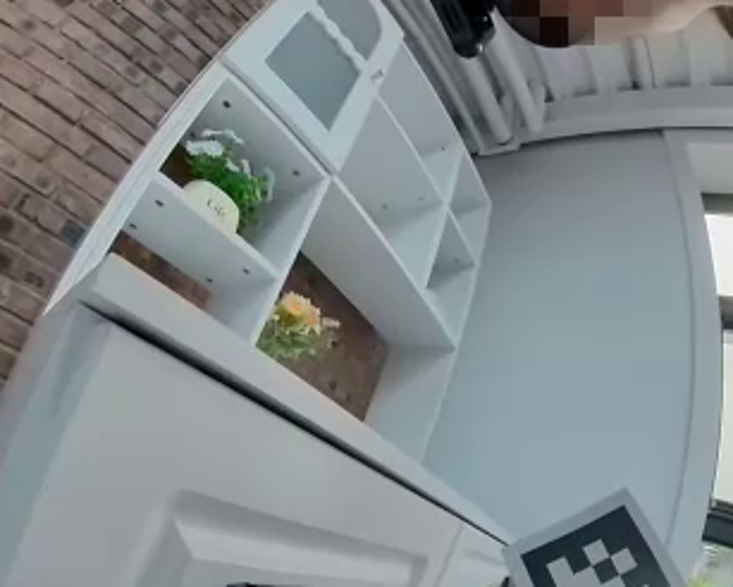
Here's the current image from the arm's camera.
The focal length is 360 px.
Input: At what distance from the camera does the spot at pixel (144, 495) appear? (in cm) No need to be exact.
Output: 10
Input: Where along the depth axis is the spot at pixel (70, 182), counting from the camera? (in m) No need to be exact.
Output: 0.59
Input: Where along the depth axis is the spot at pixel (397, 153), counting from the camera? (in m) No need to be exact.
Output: 1.06
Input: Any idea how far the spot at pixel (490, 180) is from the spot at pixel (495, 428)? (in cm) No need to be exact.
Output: 138
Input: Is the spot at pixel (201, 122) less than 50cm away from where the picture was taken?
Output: no
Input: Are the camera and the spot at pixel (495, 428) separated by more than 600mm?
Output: yes
